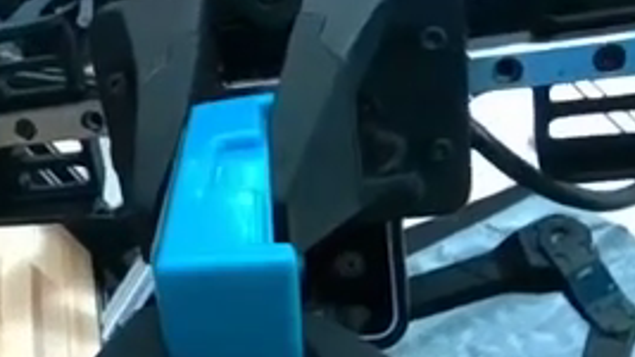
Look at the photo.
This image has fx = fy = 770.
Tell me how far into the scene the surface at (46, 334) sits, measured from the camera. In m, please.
0.539 meters
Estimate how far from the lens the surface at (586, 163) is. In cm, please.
19.6 centimeters
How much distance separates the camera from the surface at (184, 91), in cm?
14.4 centimeters
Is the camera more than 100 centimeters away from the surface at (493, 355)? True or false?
true
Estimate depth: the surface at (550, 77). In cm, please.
18.7 centimeters
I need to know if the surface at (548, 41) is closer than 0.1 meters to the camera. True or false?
false
